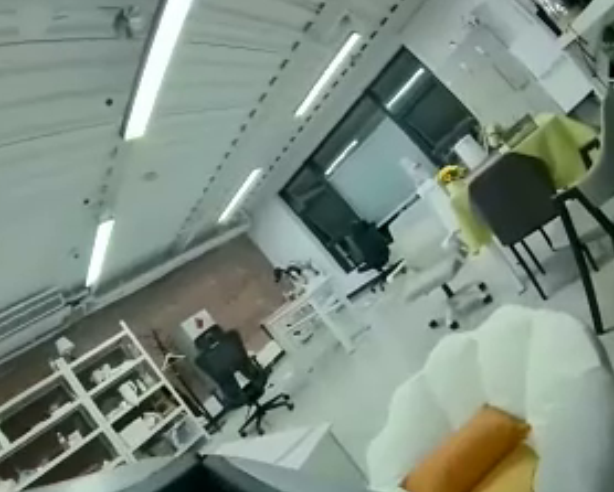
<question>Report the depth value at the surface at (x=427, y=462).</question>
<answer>~0.865 meters</answer>
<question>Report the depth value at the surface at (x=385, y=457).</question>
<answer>~1.050 meters</answer>
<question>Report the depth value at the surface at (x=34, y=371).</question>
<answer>~3.032 meters</answer>
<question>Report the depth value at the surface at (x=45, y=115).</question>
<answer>~1.734 meters</answer>
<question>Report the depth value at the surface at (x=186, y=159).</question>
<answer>~3.631 meters</answer>
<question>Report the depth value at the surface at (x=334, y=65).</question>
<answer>~3.623 meters</answer>
